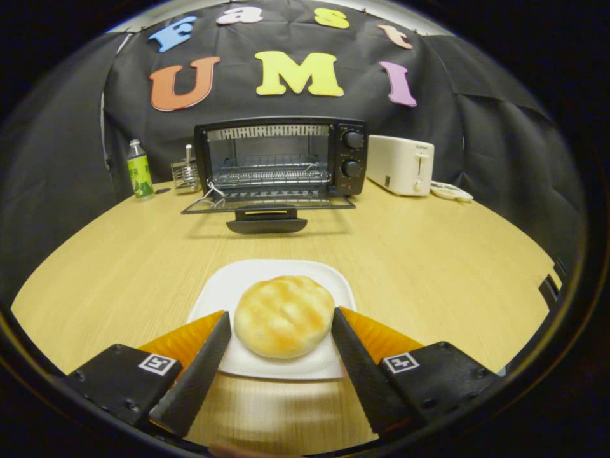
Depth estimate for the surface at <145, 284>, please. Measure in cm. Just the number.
18.0

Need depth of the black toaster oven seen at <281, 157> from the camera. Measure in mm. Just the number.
565

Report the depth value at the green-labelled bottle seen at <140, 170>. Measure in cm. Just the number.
41.6

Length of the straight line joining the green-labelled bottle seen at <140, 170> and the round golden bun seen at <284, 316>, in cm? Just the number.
58.0

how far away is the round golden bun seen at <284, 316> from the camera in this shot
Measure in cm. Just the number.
12.2

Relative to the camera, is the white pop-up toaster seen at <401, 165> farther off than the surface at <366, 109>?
Nope

